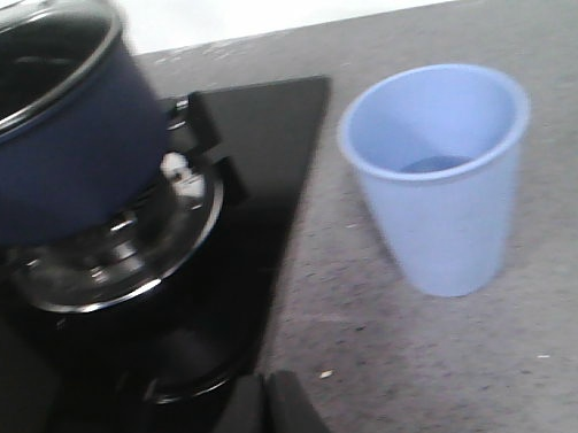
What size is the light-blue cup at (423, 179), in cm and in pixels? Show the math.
Real size ≈ 11.4 cm
Edge pixels: (407, 278), (444, 64)
Size in the image = sqrt((444 - 407)^2 + (278 - 64)^2) = 217 px
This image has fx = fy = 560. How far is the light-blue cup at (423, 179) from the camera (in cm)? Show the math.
Depth = focal length * real size / size in the image = 560 * 11.4 / 217 = 29.4 cm
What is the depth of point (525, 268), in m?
0.318
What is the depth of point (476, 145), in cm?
29.6
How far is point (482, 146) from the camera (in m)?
0.293
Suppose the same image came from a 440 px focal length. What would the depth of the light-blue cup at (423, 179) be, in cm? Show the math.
Depth = focal length * real size / size in the image = 440 * 11.4 / 217 = 23.1 cm
